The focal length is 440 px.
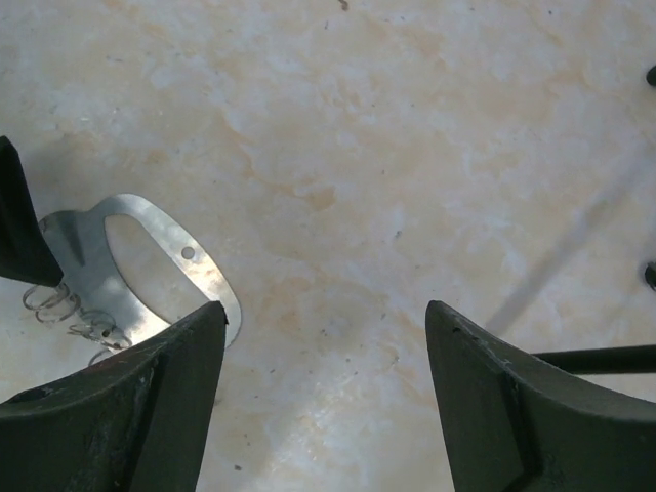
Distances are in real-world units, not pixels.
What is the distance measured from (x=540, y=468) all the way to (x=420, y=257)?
9.46 inches

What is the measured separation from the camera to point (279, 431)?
0.930 feet

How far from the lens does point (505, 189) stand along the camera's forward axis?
0.316 m

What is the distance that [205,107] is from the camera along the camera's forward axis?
0.301m

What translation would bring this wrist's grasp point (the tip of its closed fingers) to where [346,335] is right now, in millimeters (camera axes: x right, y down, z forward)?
(13, 38, 145)

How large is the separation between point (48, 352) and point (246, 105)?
202 millimetres

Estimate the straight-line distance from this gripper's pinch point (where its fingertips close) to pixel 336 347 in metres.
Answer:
0.151

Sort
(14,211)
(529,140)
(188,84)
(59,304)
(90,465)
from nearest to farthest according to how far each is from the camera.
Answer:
1. (90,465)
2. (14,211)
3. (59,304)
4. (188,84)
5. (529,140)

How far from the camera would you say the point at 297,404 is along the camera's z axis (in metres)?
0.286

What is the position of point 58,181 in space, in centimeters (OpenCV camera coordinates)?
(-17.3, -4.1, 28.6)

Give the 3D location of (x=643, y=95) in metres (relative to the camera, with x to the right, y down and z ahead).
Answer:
(0.245, -0.117, 0.336)

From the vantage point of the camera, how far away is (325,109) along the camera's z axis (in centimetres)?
30.9

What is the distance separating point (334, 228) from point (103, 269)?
15.1 cm

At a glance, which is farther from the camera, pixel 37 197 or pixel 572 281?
pixel 572 281

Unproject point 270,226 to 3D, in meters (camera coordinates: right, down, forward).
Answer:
(-0.038, -0.013, 0.297)

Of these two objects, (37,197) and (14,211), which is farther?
(37,197)

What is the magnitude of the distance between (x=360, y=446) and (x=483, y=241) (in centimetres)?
16.2

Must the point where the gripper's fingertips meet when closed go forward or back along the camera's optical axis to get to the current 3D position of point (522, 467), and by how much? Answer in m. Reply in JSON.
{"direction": "back", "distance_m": 0.075}

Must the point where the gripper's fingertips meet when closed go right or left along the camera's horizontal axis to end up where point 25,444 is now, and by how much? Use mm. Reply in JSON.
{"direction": "left", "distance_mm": 34}

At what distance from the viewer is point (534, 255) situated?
31.3cm

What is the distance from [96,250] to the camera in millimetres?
284

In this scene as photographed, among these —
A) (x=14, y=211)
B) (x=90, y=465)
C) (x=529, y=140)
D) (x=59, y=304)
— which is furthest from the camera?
(x=529, y=140)

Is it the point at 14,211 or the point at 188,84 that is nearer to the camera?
the point at 14,211

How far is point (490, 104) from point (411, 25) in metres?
0.082

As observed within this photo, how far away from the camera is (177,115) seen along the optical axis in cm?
29.8

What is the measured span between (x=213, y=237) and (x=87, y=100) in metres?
0.123

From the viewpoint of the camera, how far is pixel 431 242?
0.306 meters
